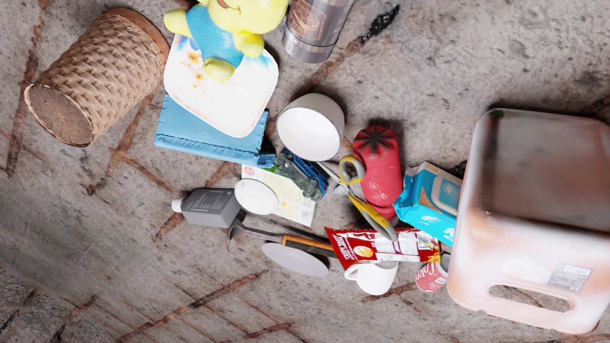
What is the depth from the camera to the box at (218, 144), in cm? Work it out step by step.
Edges: (156, 131), (275, 154)
Physical span across the line of sight ≈ 23.8 cm
Apparent span = √((275 - 156)² + (154 - 131)²) = 121 px
Focal length ≈ 440 px
Depth = focal length × physical span / apparent span = 440 × 23.8 / 121 = 86.5 cm
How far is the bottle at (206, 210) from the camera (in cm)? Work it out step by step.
Edges: (171, 204), (241, 207)
Physical span across the line of sight ≈ 16.4 cm
Apparent span = √((241 - 171)² + (207 - 204)²) = 70 px
Depth = focal length × physical span / apparent span = 440 × 16.4 / 70 = 103.1 cm
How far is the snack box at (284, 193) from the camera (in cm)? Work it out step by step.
Edges: (242, 164), (310, 226)
Physical span across the line of sight ≈ 19.6 cm
Apparent span = √((310 - 242)² + (226 - 164)²) = 92 px
Depth = focal length × physical span / apparent span = 440 × 19.6 / 92 = 93.7 cm
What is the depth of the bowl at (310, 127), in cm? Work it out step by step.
Edges: (310, 93), (310, 161)
Physical span across the line of sight ≈ 11.5 cm
Apparent span = 161 - 93 = 68 px
Depth = focal length × physical span / apparent span = 440 × 11.5 / 68 = 74.4 cm
